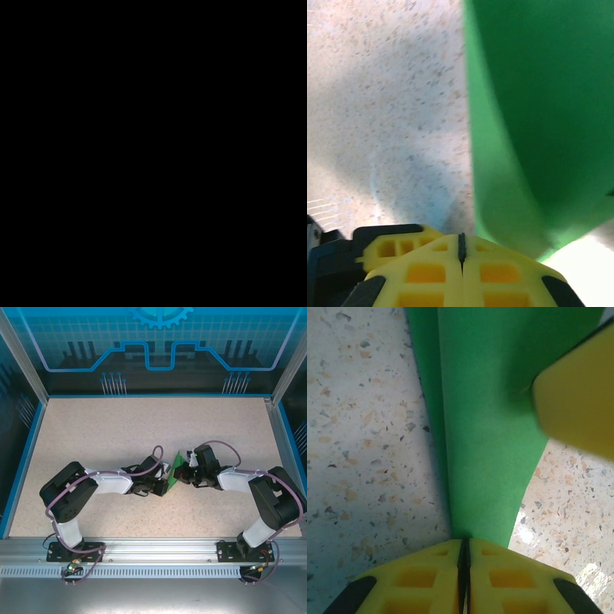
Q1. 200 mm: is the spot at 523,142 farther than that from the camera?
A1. No.

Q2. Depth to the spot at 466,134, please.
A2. 142 mm.

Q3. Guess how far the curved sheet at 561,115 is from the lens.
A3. 93 mm.

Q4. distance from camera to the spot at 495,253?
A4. 75 mm.

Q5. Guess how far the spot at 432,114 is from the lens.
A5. 163 mm.

